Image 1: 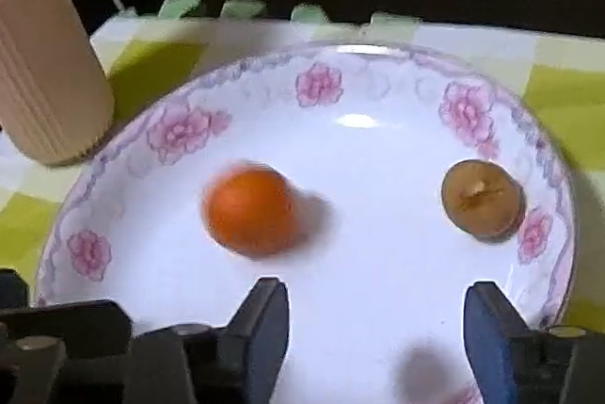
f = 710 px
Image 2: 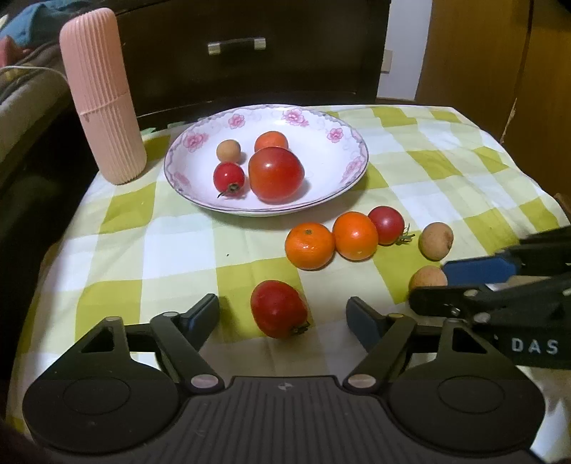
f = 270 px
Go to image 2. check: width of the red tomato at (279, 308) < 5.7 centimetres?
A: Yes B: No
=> A
